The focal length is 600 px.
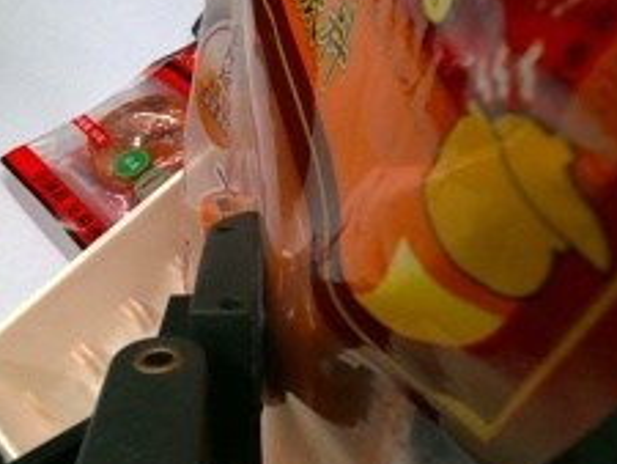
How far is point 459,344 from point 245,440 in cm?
3.6

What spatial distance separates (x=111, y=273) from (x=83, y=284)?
0.012 meters

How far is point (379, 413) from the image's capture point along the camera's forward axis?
7.0cm

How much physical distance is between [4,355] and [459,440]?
0.175 meters

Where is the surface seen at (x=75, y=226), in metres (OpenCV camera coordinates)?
(-0.106, -0.002, 0.265)

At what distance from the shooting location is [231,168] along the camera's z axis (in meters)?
0.151

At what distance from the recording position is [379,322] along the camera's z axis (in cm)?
6.1

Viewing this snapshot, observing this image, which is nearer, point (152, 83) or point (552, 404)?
point (552, 404)

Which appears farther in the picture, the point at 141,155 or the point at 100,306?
the point at 141,155

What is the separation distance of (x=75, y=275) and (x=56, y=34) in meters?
0.232

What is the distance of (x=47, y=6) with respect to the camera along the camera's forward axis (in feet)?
1.267

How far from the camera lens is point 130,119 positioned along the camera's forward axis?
0.946 ft

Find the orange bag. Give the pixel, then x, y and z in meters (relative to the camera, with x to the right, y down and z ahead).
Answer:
(514, 166), at (0.015, -0.005, 0.045)

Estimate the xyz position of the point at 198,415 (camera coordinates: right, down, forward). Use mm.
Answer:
(-11, 19, 61)

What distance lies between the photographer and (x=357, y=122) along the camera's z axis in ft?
0.225

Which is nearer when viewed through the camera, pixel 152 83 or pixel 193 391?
pixel 193 391

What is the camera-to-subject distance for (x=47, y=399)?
0.693 ft

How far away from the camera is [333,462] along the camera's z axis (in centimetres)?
8.3
